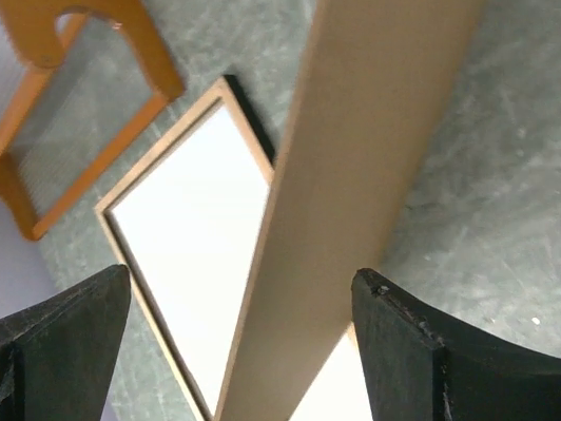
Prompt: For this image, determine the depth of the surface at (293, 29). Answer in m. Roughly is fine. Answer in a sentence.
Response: The surface at (293, 29) sits about 0.44 m away.

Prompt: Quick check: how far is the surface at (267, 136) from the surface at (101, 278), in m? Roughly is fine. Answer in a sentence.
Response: It's about 0.37 m.

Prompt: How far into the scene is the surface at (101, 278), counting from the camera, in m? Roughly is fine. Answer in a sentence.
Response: I'd estimate 0.13 m.

